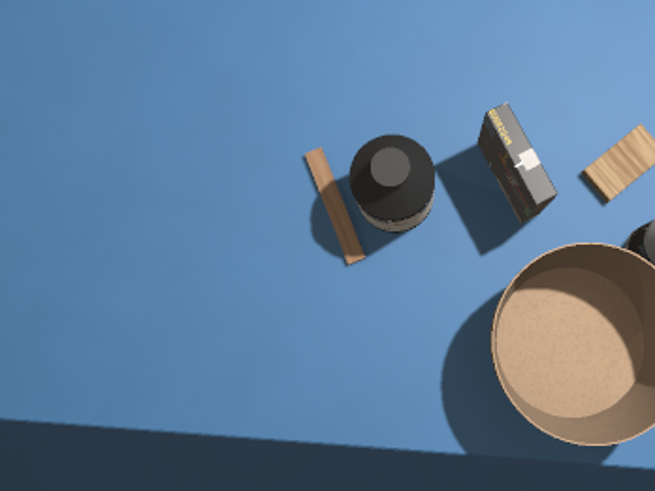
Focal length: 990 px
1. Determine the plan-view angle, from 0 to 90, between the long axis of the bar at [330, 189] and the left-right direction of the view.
69 degrees
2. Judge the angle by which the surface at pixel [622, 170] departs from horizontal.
0 degrees
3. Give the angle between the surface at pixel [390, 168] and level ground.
0 degrees
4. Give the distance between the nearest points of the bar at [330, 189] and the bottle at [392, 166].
0.5 inches
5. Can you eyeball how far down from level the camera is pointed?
82 degrees
